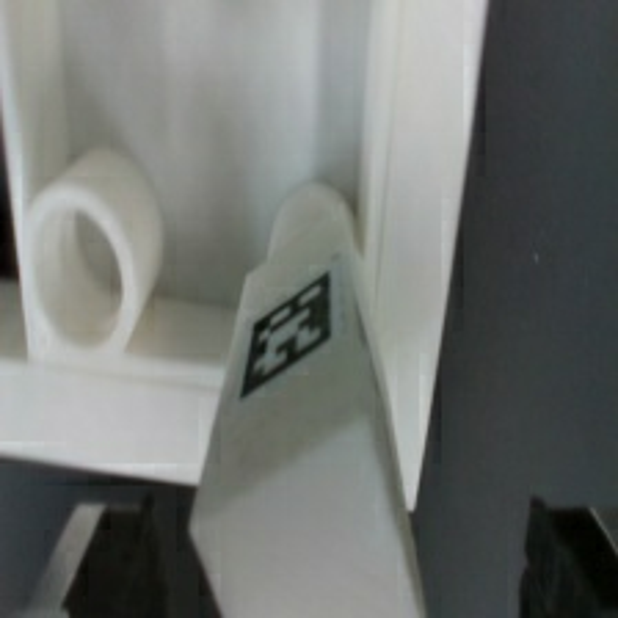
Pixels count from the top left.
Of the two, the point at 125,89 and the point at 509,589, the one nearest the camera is the point at 125,89.
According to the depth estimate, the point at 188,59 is 5.4 inches from the camera.
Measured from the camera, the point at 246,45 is 5.3 inches away.
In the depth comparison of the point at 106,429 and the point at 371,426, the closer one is the point at 371,426.
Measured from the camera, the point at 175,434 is 5.4 inches away.
